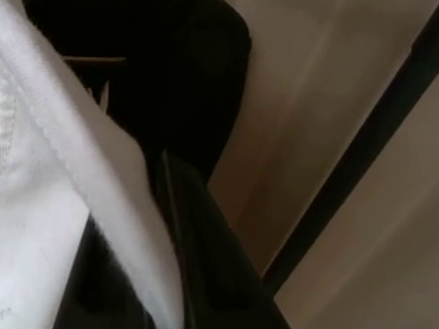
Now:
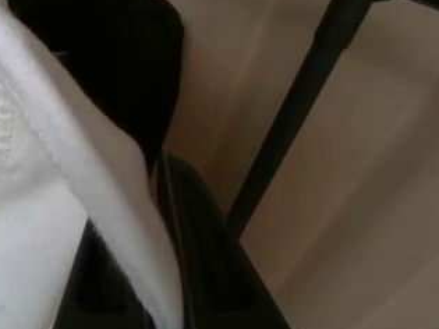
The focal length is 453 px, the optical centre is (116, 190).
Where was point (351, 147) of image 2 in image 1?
[422, 167]
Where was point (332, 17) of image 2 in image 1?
[436, 28]
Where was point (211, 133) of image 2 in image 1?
[265, 145]
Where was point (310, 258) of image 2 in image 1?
[365, 282]
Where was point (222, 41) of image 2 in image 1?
[284, 49]
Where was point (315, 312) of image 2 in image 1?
out of view
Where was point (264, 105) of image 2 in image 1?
[326, 118]
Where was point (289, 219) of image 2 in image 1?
[344, 240]
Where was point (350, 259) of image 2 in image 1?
[411, 287]
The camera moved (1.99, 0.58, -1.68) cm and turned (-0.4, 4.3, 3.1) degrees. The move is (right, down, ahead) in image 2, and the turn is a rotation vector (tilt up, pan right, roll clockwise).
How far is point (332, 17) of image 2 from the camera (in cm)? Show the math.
Match in image 1: (436, 28)
Lens distortion: too large to triangulate
Depth by eye ≈ 27.6 cm
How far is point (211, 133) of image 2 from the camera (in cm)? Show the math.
Match in image 1: (265, 145)
Lens distortion: small
With the camera's turn undone = (265, 145) rotated by (0.4, -4.3, -3.1) degrees = (226, 136)
Parallax in x = 226 − 211 = 15 px
Pixels from centre = 226 − 116 = 110 px
Depth = (focal length × move right − pixels from centre × move ahead) / parallax = (453 × 1.99 − 110 × (-1.68)) / 15 = (901.47 − (-184.8)) / 15 = 1086.27 / 15 = 72.4 cm
